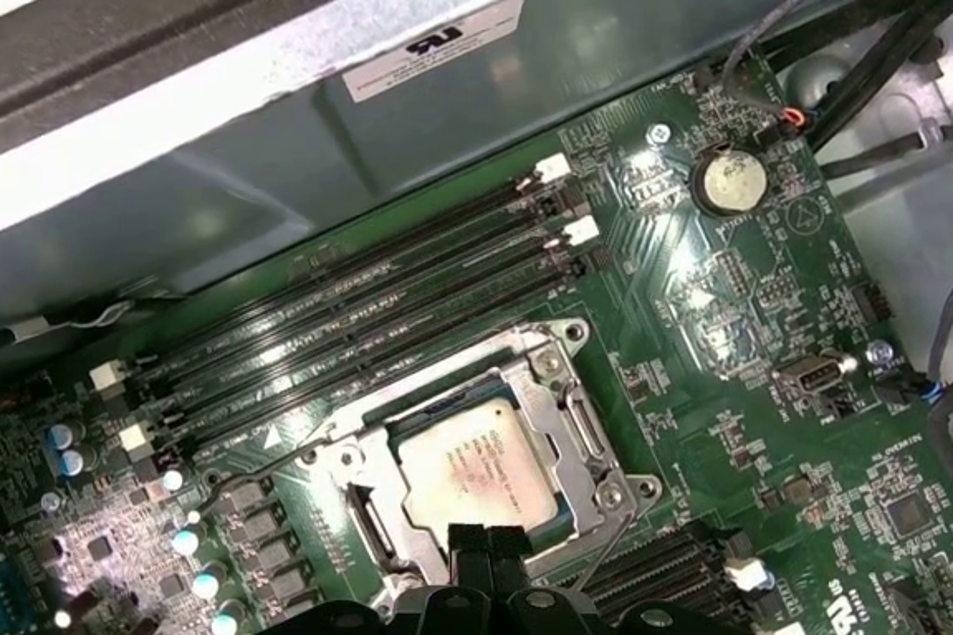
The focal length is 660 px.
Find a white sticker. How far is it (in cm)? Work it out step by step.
Position in the image: (492, 23)
Edges: (348, 89), (520, 10)
Span in pixels = √((520 − 348)² + (89 − 10)²) = 189 px
Physical span ≈ 3.0 cm
Distance = focal length × physical span / span in pixels = 660 × 3.0 / 189 = 10.5 cm
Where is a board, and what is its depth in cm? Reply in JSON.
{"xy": [700, 301], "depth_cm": 21.2}
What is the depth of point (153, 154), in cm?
6.4
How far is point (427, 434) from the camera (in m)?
0.203
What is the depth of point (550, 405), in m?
0.204
